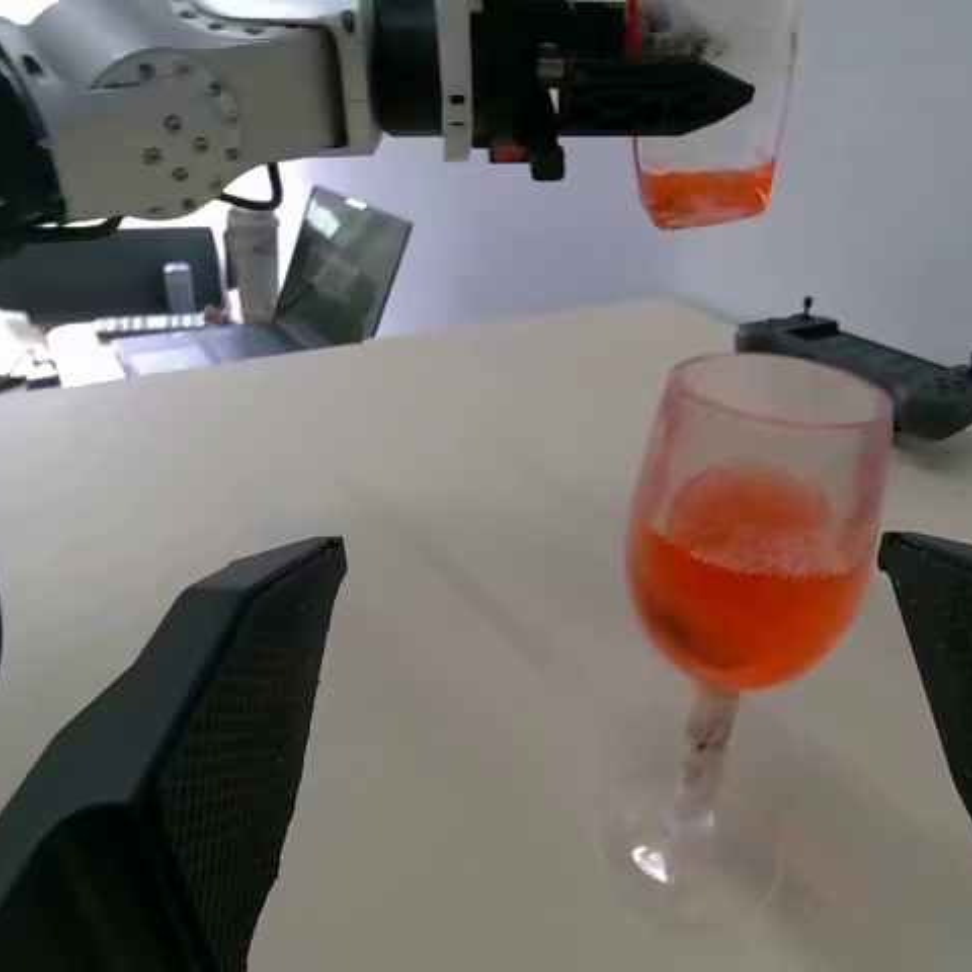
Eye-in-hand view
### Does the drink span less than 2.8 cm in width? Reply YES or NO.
NO.

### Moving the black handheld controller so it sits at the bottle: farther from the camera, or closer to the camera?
Closer.

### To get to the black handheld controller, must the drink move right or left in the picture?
Right.

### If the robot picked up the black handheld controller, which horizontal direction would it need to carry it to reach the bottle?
Left.

